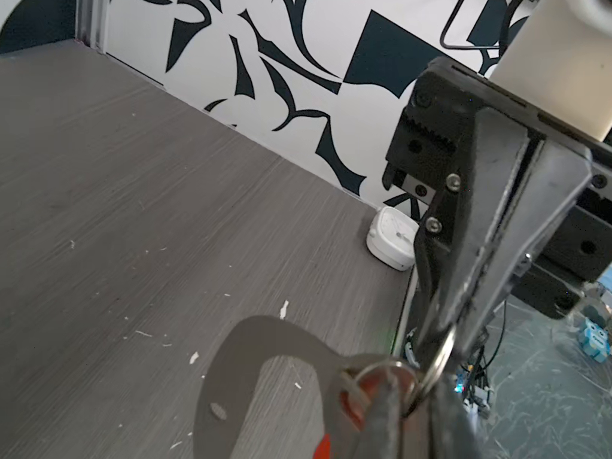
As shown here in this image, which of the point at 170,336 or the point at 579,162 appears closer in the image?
the point at 579,162

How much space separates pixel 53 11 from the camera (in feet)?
2.594

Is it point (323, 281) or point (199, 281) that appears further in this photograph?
point (323, 281)

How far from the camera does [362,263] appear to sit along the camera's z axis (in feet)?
2.134

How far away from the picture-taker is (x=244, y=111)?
2.740ft

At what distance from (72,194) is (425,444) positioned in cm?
61.0

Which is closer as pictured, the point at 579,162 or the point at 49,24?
the point at 579,162

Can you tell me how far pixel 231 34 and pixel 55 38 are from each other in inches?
12.23

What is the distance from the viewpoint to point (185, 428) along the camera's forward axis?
449mm

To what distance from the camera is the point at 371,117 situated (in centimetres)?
73.2

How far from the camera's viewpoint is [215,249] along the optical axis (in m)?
0.594

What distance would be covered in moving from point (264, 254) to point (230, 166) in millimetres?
179

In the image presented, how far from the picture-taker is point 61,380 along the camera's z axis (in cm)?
45.5

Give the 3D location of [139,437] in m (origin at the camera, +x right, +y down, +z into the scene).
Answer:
(-0.137, 0.168, 0.436)

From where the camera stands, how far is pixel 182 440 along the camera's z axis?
0.442 meters

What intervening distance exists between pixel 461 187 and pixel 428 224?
0.120 ft

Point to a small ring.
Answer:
(441, 356)

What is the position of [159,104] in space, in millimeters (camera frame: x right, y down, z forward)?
(-245, -211, 773)
